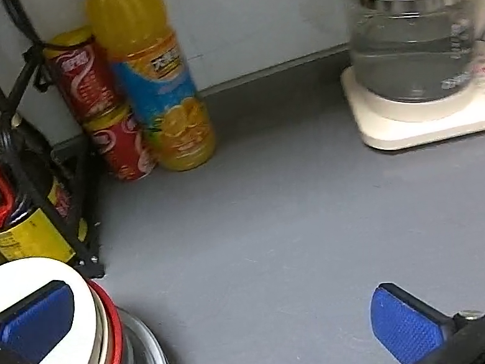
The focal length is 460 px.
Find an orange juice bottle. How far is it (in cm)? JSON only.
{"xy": [126, 8], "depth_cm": 43.7}
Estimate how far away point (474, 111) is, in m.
0.455
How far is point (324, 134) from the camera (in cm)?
54.1
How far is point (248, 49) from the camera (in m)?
0.580
